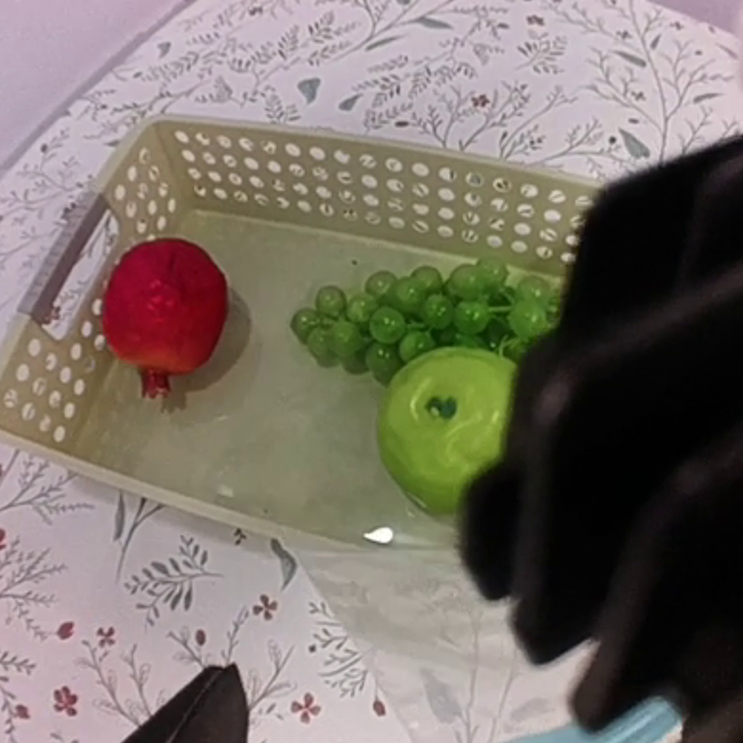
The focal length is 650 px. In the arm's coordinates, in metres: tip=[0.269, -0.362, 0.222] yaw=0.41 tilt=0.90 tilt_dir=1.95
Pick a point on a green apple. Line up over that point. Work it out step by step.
Green apple: pixel (444, 410)
Where the gripper would land: (446, 680)
Error right in the picture ≈ -0.002 m
Error up in the picture ≈ 0.111 m
Picture right, in the arm's axes = (cos(yaw), sin(yaw)) = (cos(0.41), sin(0.41)) = (0.917, 0.399)
Picture up, in the arm's axes = (-sin(yaw), cos(yaw)) = (-0.399, 0.917)
Move = error right · picture right + error up · picture up = -0.002 · (0.917, 0.399) + 0.111 · (-0.399, 0.917) = (-0.046, 0.101) m
Goal = tip + move = (0.269, -0.362) + (-0.046, 0.101) = (0.223, -0.261) m
Distance to move = √((-0.046)² + 0.101²) = 0.111 m
Lined up already (within 0.02 m)? 0.111 ≥ 0.02, so no
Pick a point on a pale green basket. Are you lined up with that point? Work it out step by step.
Pale green basket: pixel (263, 439)
Where the gripper would land: (446, 680)
Error right in the picture ≈ -0.099 m
Error up in the picture ≈ 0.123 m
Picture right, in the arm's axes = (cos(yaw), sin(yaw)) = (cos(0.41), sin(0.41)) = (0.917, 0.399)
Picture up, in the arm's axes = (-sin(yaw), cos(yaw)) = (-0.399, 0.917)
Move = error right · picture right + error up · picture up = -0.099 · (0.917, 0.399) + 0.123 · (-0.399, 0.917) = (-0.140, 0.073) m
Goal = tip + move = (0.269, -0.362) + (-0.140, 0.073) = (0.129, -0.289) m
Distance to move = √((-0.140)² + 0.073²) = 0.158 m
Lined up (within 0.02 m)? 0.158 ≥ 0.02, so no
